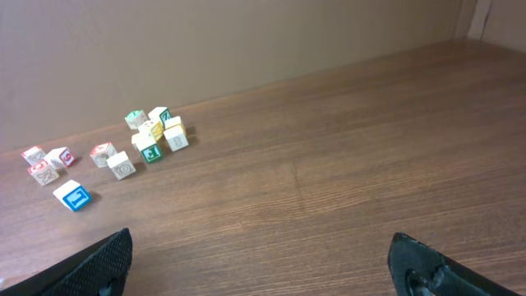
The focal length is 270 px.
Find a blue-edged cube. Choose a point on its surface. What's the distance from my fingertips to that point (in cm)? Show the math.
Where the fingertips would meet: pixel (259, 245), depth ≈ 9.5 cm
Blue-edged cube: pixel (71, 194), depth ≈ 38.2 cm
Forward = object depth - fingertip depth = 38.2 - 9.5 = 28.7 cm
Right of the fingertips ≈ -27.3 cm
Down from the fingertips ≈ 3.3 cm
Straight-line distance = √(forward² + right² + down²) = √(28.7² + (-27.3)² + 3.3²) = 39.7 cm
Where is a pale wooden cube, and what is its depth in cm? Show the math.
Pixel: (119, 164)
Edge pixels: (115, 155), (126, 176)
Apparent size = √((126 - 115)² + (176 - 155)²) = 24 px
Real size ≈ 3.8 cm
Depth = focal length · real size / apparent size = 270 · 3.8 / 24 = 42.8 cm
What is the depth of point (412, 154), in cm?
34.0
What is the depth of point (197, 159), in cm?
42.9
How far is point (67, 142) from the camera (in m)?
0.59
